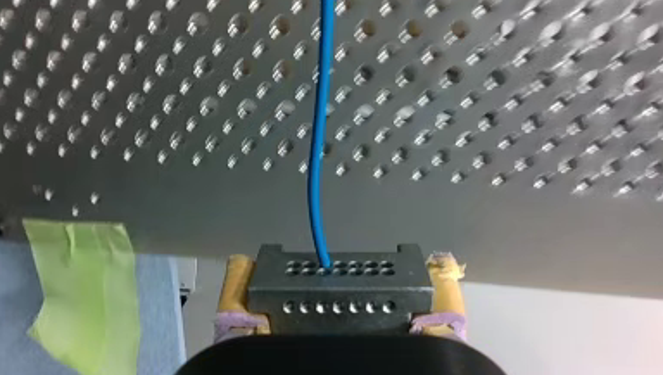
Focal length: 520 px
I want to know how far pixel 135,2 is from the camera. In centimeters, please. 24.7
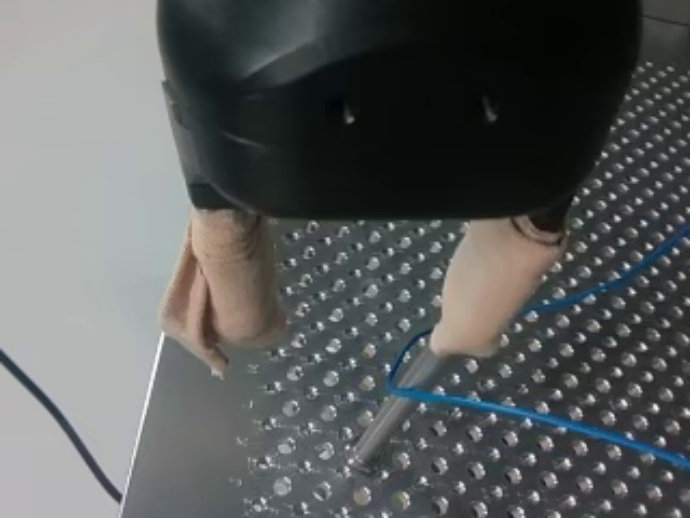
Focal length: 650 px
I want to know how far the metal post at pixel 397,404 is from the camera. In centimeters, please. 26.7
